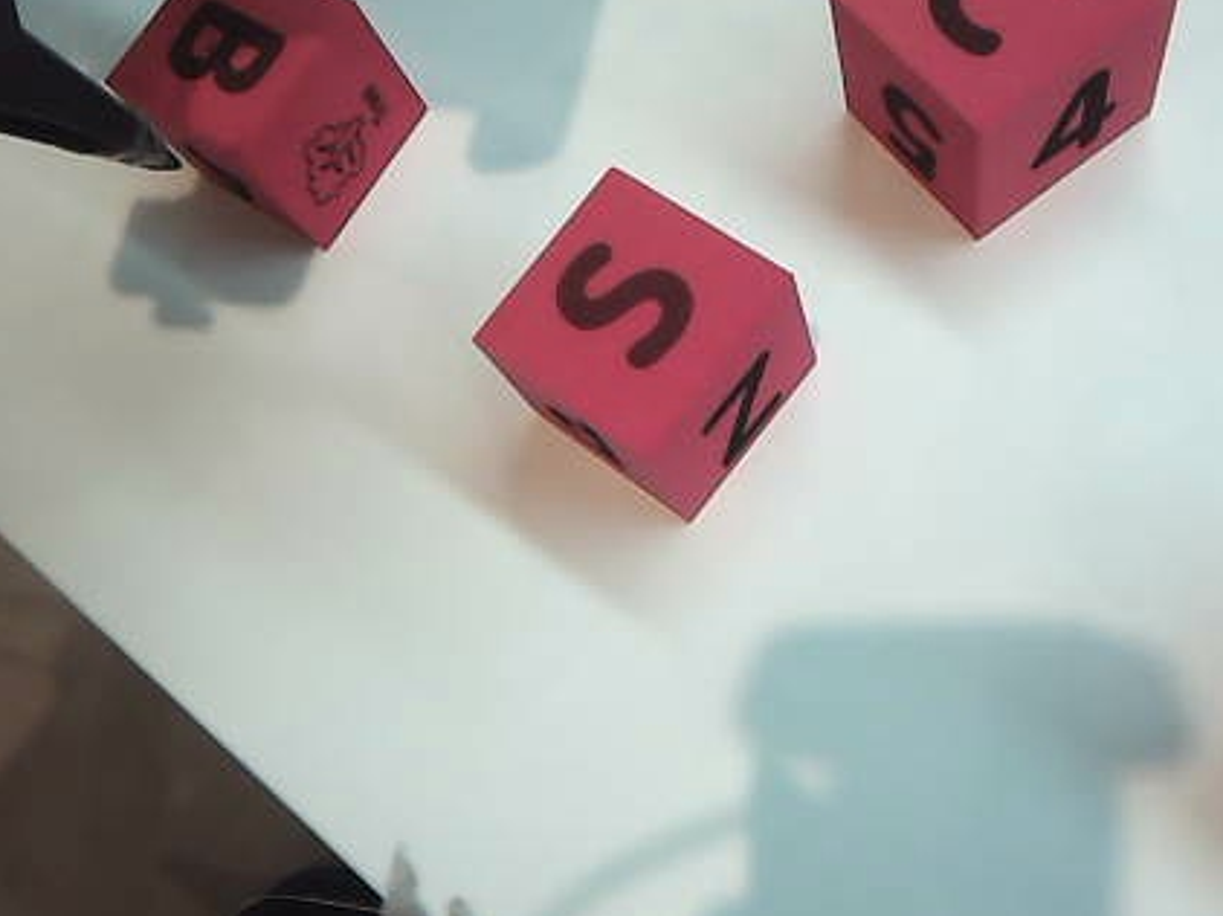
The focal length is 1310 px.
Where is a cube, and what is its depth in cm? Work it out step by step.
Position in the image: (262, 71)
Endpoints: (163, 5), (384, 163)
Size in the image = sqrt((384 - 163)^2 + (163 - 5)^2) = 272 px
True size: about 6.9 cm
Depth = focal length * true size / size in the image = 1310 * 6.9 / 272 = 33.2 cm
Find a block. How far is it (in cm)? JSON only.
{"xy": [1001, 33], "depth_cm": 27.6}
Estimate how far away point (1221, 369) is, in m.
0.291
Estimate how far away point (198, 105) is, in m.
0.333
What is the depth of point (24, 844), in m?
1.188
